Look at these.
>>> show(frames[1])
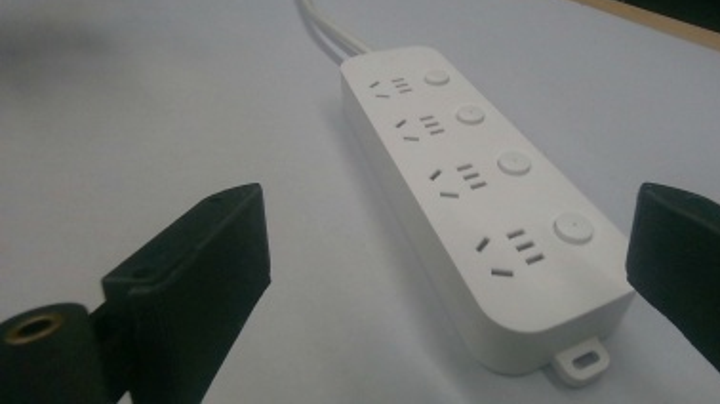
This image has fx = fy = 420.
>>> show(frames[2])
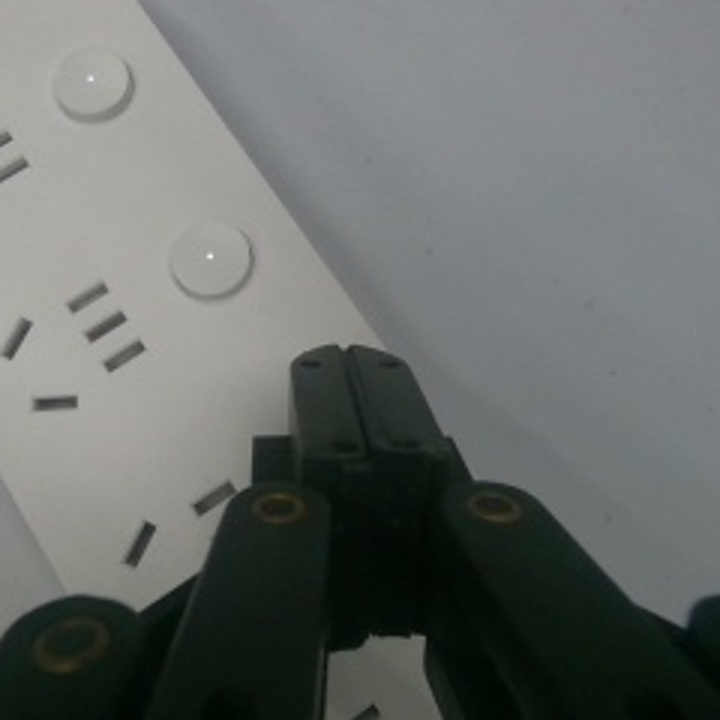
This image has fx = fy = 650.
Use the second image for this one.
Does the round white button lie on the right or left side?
left
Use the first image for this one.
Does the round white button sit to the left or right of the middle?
right
